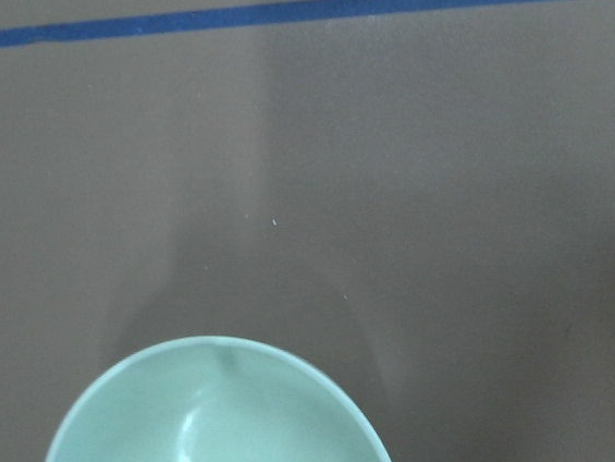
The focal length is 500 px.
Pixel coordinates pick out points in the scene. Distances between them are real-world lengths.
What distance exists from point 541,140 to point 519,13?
0.058 m

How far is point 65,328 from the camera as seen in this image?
0.249 m

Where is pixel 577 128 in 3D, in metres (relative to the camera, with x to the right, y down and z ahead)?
(0.117, -0.045, 0.220)

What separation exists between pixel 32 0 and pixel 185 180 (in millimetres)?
129

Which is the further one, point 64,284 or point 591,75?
point 64,284

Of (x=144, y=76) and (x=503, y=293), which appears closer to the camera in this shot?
(x=503, y=293)

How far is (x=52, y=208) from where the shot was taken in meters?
0.253

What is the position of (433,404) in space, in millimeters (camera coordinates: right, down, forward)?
(56, 77, 223)

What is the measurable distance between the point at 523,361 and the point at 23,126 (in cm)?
26.7

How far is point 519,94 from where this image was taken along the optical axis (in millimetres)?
224

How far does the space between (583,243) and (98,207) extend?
226 millimetres

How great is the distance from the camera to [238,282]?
23.8 cm

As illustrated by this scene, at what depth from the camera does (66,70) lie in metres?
0.255

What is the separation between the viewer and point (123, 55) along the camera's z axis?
25.1 cm

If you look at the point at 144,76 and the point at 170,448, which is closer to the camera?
the point at 170,448

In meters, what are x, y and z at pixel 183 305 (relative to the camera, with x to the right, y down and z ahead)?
(-0.060, 0.036, 0.241)

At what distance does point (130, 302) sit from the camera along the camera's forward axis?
245 millimetres

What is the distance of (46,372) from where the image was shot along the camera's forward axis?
250 mm

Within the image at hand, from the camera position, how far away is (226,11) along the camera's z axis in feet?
0.803

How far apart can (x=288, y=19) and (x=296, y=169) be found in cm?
7.2

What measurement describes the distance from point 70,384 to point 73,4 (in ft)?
0.632
